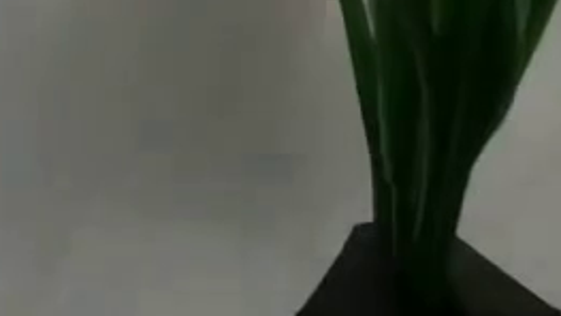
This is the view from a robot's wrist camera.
Next: depth of point (246, 124) minus depth of point (453, 263).
[A] 0.07 m
[B] 0.11 m
A
Work out how far point (26, 282) is from the camera's viewpoint.
[A] 0.03 m
[B] 0.16 m
[C] 0.07 m
B
Could you check if point (171, 30) is closer to the camera than 0.09 m?
[A] Yes
[B] No
B
